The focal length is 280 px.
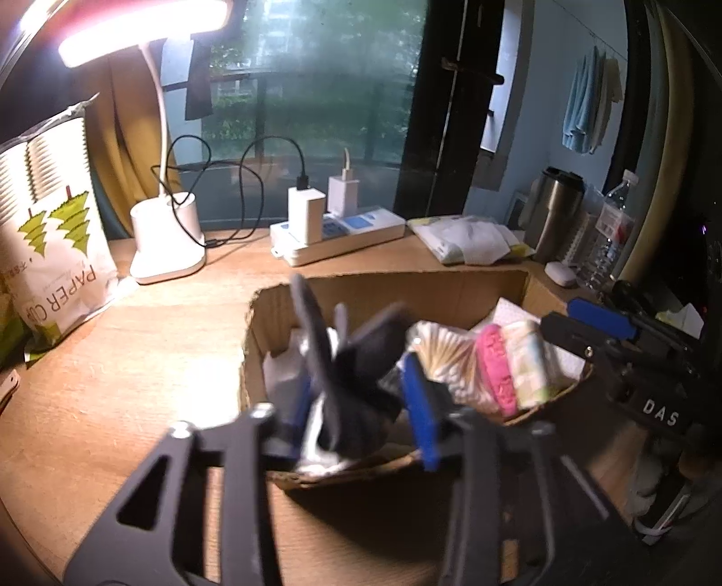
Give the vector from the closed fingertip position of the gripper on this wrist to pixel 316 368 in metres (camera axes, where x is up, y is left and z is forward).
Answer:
(0.006, 0.015, -0.033)

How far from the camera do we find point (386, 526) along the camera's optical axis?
0.123m

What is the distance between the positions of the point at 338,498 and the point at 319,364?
10.9 cm

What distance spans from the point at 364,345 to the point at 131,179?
39.4 centimetres

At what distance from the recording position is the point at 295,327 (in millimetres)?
208

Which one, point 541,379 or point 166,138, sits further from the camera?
point 166,138

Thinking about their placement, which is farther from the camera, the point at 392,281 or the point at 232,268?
the point at 232,268

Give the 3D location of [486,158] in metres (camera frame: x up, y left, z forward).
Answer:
(1.053, -1.023, 1.848)

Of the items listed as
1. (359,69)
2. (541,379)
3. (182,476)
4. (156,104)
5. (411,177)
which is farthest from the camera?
(411,177)

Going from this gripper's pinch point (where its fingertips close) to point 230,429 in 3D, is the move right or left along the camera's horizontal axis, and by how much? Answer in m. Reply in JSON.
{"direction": "left", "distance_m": 0.037}

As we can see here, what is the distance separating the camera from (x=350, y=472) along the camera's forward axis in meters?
0.095

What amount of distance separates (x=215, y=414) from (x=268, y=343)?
0.227 feet

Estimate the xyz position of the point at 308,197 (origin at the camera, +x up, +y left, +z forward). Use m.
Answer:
(0.103, 0.055, 0.289)

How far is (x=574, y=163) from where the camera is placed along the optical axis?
5.033 feet

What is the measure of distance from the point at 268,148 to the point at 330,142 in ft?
0.366

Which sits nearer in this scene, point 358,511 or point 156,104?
point 358,511

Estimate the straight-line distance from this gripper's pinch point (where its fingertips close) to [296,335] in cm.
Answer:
8.9

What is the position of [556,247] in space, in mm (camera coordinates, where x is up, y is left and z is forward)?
(78, -353, 397)

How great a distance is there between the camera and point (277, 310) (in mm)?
192

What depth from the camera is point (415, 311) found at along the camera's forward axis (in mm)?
232

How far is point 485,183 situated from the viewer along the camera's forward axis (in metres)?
1.981

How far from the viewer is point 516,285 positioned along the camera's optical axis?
0.827 ft

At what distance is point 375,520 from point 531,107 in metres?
2.568

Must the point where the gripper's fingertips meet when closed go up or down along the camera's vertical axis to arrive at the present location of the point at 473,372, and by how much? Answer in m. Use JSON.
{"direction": "down", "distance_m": 0.026}

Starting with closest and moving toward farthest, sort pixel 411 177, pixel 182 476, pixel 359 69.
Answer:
pixel 182 476
pixel 359 69
pixel 411 177

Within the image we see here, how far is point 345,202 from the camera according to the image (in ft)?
1.238

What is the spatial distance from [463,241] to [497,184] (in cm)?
209.5
